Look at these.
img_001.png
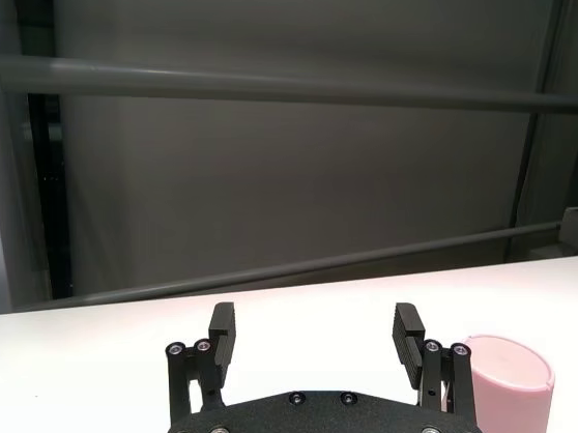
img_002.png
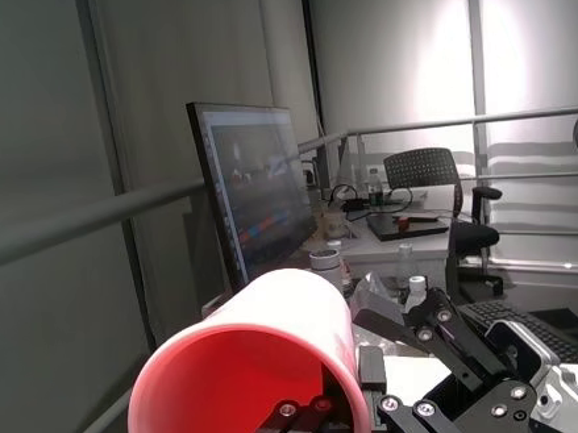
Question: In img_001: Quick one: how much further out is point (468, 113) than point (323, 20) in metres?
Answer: 0.256 metres

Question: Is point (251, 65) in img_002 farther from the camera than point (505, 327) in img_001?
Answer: yes

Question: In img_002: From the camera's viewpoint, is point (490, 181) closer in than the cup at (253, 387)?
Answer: no

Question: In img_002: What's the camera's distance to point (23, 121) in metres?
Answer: 1.025 metres

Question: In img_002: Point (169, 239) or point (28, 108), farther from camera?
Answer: point (169, 239)

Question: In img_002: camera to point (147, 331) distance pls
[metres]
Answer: 1.347 metres

